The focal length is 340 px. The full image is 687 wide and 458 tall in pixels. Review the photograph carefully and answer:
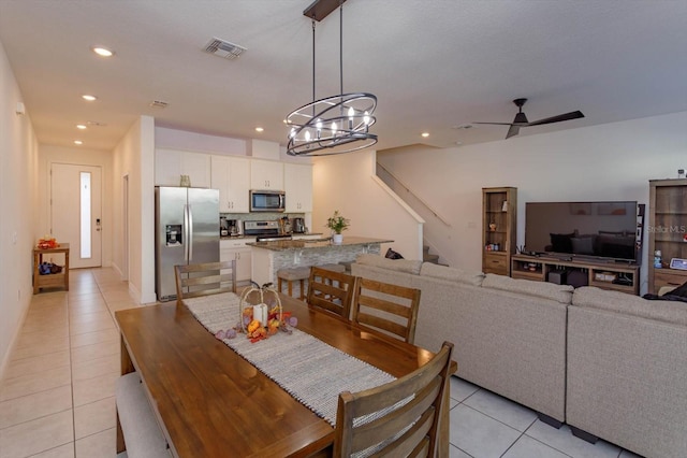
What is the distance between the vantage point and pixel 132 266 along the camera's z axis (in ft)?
18.2

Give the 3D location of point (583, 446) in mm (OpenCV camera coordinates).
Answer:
(1423, 1290, 2020)

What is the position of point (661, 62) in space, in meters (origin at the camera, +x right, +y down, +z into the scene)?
(2.89, -1.50, 3.09)

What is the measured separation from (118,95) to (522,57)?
4.26 m

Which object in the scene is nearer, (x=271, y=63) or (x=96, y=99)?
(x=271, y=63)

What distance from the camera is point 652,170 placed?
16.1ft

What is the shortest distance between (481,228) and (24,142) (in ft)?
24.0

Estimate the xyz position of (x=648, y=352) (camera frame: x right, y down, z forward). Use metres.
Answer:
(1.62, 0.65, 1.80)

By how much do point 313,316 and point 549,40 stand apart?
2.79 m

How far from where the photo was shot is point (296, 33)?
2.58 meters

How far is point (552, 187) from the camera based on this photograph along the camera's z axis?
19.4ft

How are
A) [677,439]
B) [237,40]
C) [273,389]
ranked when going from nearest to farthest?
[273,389]
[677,439]
[237,40]

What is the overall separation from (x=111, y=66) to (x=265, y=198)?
359 centimetres

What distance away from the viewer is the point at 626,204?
4918mm

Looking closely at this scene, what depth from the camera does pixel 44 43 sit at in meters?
2.74

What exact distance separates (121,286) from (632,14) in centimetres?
740

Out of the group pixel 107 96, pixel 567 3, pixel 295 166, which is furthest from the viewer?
pixel 295 166

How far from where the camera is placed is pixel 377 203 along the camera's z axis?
720 cm

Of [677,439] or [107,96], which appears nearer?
[677,439]

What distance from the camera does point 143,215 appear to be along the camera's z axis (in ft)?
15.8

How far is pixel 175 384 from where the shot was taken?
1278 millimetres

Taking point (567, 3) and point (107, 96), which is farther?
point (107, 96)

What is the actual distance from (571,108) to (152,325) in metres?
5.25
